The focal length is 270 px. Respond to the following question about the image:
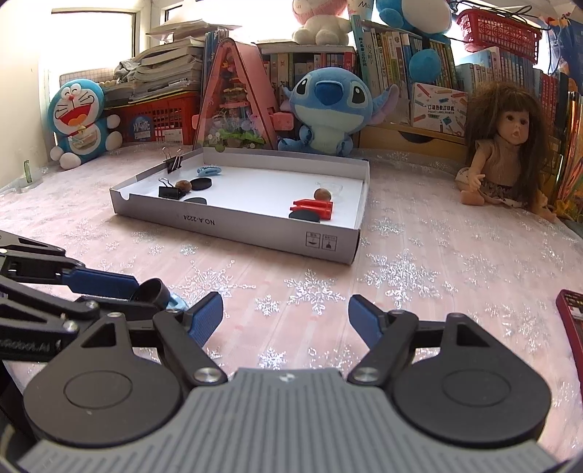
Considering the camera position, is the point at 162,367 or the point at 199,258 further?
the point at 199,258

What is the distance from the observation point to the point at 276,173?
0.434 m

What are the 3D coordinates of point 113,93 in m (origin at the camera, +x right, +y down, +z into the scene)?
(-0.494, -0.389, 0.577)

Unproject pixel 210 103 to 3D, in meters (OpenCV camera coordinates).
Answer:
(-0.154, -0.251, 0.477)

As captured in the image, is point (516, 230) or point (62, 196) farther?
point (62, 196)

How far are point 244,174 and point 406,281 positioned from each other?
310 mm

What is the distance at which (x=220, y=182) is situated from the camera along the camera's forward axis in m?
0.399

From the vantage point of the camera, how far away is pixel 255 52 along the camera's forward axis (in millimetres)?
468

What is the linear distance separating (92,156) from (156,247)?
579 mm

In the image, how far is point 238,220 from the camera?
24.6 centimetres

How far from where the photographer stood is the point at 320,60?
0.510 metres

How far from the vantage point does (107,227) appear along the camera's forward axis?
0.281 m

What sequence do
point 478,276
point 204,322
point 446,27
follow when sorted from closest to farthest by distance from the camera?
1. point 204,322
2. point 478,276
3. point 446,27

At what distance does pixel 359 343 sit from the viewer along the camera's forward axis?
0.162 meters

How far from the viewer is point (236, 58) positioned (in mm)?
413

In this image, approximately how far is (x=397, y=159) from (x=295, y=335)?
44.5cm

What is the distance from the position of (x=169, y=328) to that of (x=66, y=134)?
0.765 m

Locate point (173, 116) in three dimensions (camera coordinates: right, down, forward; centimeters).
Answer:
(-29.0, -29.2, 60.2)

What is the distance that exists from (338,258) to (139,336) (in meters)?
0.182

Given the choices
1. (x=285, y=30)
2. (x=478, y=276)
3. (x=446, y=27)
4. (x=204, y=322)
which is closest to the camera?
(x=204, y=322)

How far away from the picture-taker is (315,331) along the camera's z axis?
6.78 inches

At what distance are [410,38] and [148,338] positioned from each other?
67.7 centimetres

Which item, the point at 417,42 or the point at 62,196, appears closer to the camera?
the point at 62,196
